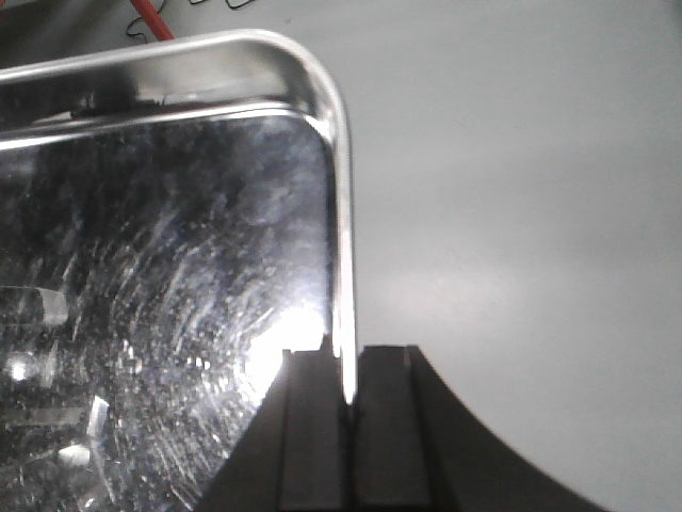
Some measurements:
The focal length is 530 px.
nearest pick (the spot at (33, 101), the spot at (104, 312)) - The spot at (104, 312)
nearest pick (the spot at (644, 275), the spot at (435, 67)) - The spot at (644, 275)
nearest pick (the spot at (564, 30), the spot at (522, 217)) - The spot at (522, 217)
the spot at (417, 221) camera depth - 135 cm
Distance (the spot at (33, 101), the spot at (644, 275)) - 128 cm
